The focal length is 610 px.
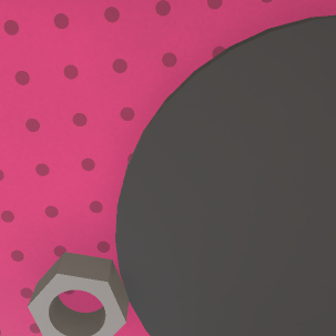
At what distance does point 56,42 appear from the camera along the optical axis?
0.411ft

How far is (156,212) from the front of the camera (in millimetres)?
134

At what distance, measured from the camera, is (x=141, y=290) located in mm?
141

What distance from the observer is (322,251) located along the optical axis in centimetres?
13.6

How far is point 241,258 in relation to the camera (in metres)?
0.137

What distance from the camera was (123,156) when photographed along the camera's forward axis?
5.26 inches

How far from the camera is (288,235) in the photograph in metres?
0.135
